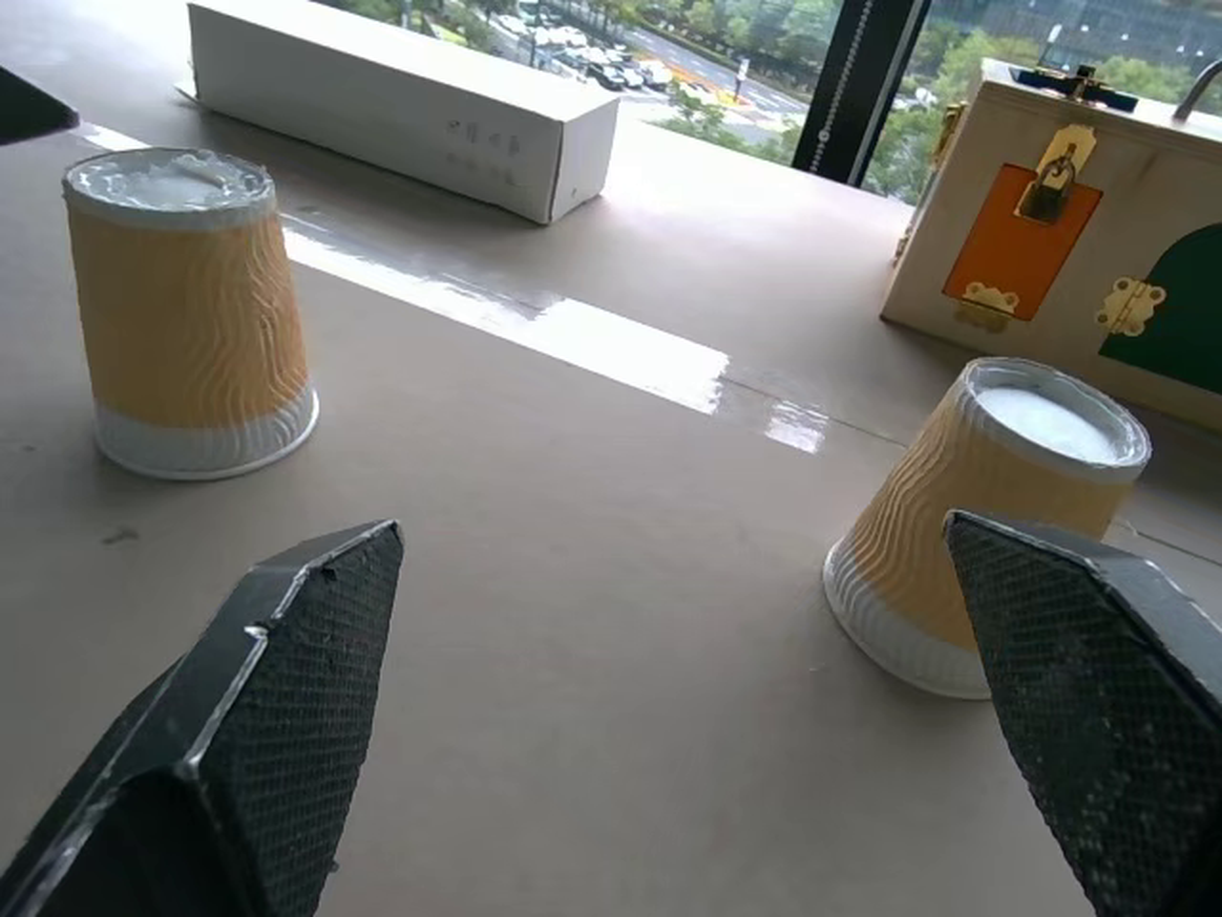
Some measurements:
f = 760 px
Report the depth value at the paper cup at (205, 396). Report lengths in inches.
Roughly 9 in from the viewpoint.
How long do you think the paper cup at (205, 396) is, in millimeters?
About 103 mm.
